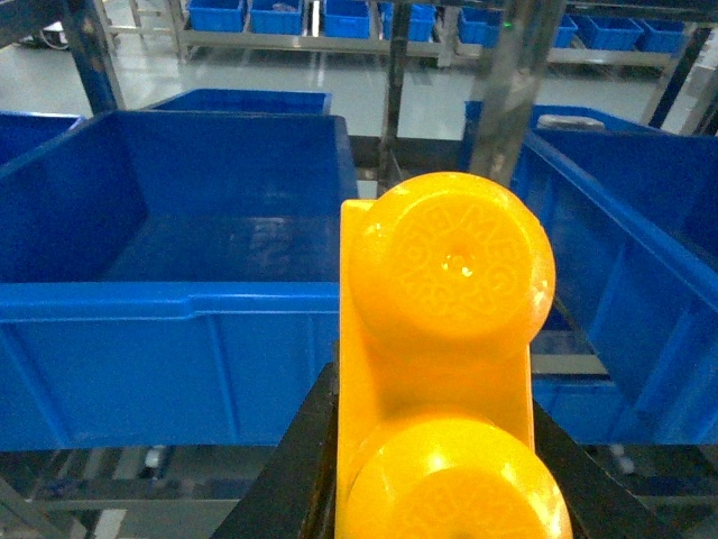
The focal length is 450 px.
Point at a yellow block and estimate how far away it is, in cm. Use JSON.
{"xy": [449, 293], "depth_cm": 6.0}
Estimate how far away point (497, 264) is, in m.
0.06
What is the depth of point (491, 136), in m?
0.35
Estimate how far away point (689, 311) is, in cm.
35.7
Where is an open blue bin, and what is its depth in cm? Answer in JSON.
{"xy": [167, 301], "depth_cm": 27.6}
